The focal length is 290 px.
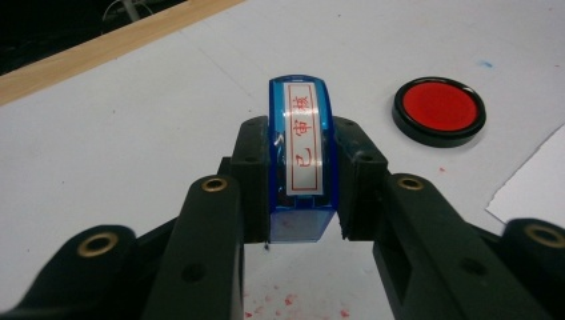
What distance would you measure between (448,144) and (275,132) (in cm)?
17.5

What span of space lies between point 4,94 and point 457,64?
48.0 cm

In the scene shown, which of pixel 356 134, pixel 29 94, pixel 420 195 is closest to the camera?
pixel 420 195

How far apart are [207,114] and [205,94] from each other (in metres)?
0.027

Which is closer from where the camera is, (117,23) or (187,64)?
(187,64)

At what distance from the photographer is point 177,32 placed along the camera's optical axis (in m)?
0.340

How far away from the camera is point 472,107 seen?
8.97 inches

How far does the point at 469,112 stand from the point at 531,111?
0.060 meters

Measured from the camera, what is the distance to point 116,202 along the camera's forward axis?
21.5cm

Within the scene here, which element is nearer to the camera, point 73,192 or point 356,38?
point 73,192

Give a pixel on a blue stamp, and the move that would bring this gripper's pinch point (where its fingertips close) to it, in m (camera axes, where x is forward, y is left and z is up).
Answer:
(301,154), offset (-0.012, -0.002, -0.003)

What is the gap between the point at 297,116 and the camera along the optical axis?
3.98 inches

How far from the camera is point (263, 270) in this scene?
0.180 m

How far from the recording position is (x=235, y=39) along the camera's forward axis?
1.063 ft

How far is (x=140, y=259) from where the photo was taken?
2.55 inches

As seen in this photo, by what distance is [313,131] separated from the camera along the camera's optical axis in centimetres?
9.9

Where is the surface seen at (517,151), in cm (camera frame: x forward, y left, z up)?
(21.7, -17.8, 0.7)

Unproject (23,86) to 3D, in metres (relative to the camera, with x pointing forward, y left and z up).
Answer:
(0.328, 0.297, 0.085)
